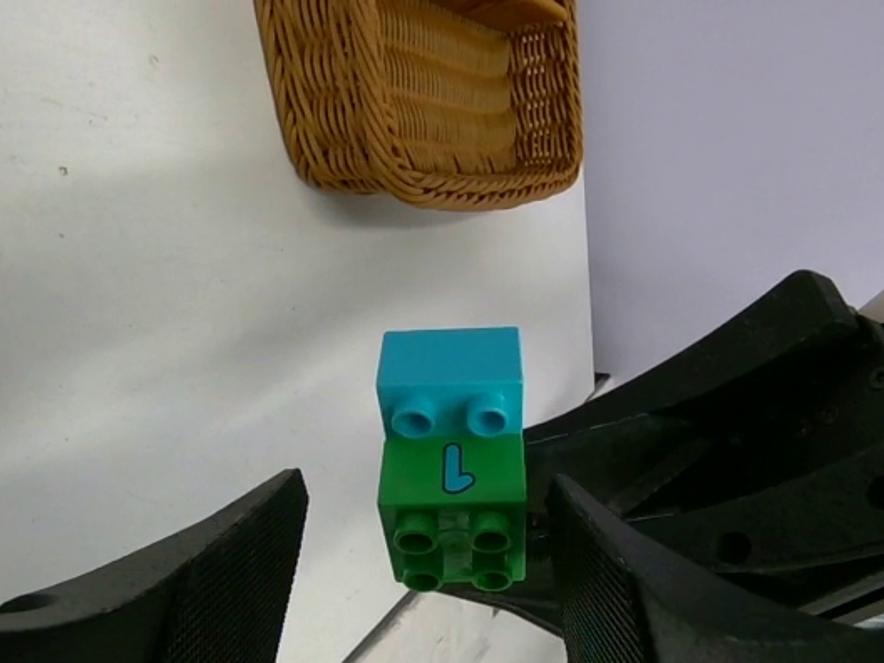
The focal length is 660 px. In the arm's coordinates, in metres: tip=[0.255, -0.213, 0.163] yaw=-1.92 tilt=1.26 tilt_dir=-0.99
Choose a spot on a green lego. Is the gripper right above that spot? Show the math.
Green lego: at (454, 511)
Spot straight below the gripper: (35, 450)
Error right in the picture ≈ -0.005 m, after correcting for the viewing angle (in raw pixels, the point is right of the landing spot)
Error up in the picture ≈ -0.005 m
Picture right, in the arm's axes = (cos(yaw), sin(yaw)) = (cos(-1.92), sin(-1.92)) = (-0.342, -0.940)
Picture up, in the arm's axes = (-sin(yaw), cos(yaw)) = (0.940, -0.342)
Move = error right × picture right + error up × picture up = -0.005 × (-0.342, -0.940) + (-0.005) × (0.940, -0.342) = (-0.003, 0.006) m
Goal = tip + move = (0.255, -0.213) + (-0.003, 0.006) = (0.252, -0.207) m
Length of the move = √((-0.003)² + 0.006²) = 0.007 m
Lined up (within 0.02 m)? 0.007 < 0.02, so yes
